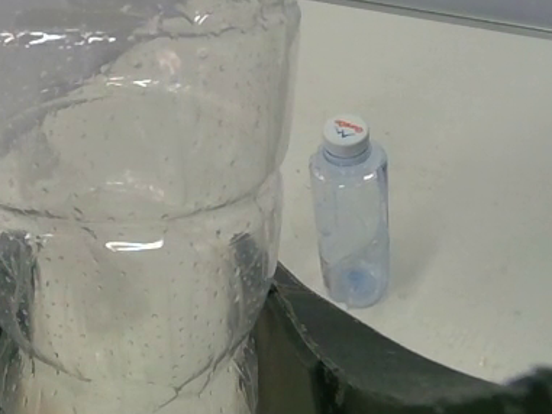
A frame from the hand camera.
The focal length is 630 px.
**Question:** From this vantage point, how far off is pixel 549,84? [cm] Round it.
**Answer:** 74 centimetres.

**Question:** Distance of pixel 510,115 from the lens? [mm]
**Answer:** It's about 710 millimetres away.

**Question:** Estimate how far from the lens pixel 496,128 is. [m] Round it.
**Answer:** The camera is 0.70 metres from pixel 496,128.

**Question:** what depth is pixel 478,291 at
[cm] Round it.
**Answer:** Looks like 57 centimetres.

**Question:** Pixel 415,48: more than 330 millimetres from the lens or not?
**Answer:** yes

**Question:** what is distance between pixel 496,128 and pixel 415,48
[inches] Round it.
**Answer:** About 7 inches apart.

